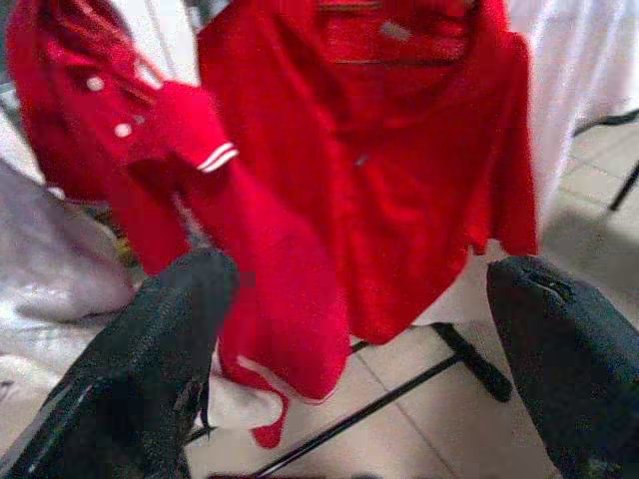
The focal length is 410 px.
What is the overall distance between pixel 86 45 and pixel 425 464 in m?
0.846

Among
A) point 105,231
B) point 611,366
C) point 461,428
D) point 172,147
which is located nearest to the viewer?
point 611,366

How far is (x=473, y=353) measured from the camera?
0.901 metres

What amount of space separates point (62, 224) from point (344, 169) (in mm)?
317

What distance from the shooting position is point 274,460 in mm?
799

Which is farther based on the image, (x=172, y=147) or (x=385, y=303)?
(x=385, y=303)

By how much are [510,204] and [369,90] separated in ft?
0.757

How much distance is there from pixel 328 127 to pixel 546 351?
0.423m

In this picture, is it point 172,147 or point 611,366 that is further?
point 172,147

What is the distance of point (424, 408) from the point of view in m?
0.847

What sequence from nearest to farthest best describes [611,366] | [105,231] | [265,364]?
[611,366]
[265,364]
[105,231]

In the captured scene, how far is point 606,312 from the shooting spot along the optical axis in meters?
0.070

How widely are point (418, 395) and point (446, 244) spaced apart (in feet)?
1.418

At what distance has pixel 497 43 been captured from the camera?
1.274 ft

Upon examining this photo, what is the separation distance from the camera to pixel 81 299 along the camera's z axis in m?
0.309

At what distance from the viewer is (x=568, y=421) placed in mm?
70

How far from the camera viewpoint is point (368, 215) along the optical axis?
56.4cm

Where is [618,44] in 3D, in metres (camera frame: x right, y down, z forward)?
(0.303, -0.200, 0.412)

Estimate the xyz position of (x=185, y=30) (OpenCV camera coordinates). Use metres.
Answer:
(-0.262, -0.398, 0.766)

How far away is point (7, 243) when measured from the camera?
0.871ft

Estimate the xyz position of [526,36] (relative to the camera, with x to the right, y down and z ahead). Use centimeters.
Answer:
(21.8, -21.7, 42.8)

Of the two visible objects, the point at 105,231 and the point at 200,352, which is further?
the point at 105,231

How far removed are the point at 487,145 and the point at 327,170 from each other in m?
0.191
